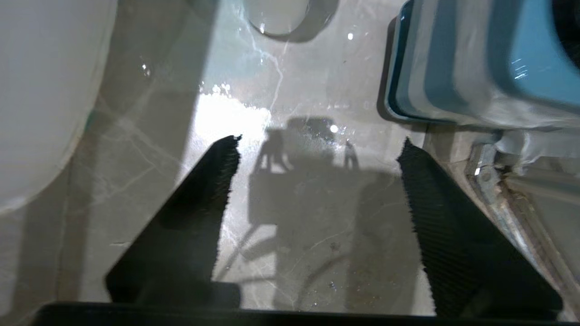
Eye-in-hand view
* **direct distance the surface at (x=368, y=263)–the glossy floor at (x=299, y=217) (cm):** 8.8
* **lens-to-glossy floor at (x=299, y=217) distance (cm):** 27.7
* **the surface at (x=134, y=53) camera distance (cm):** 24.4
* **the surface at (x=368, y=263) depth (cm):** 29.1
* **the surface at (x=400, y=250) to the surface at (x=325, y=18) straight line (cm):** 23.6
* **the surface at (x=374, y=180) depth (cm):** 27.7
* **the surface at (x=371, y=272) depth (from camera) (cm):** 29.3
